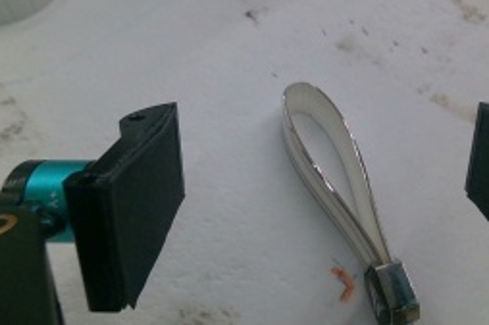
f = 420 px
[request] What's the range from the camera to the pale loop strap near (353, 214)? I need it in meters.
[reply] 0.134 m
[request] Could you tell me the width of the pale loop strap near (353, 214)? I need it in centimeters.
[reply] 2.1 cm
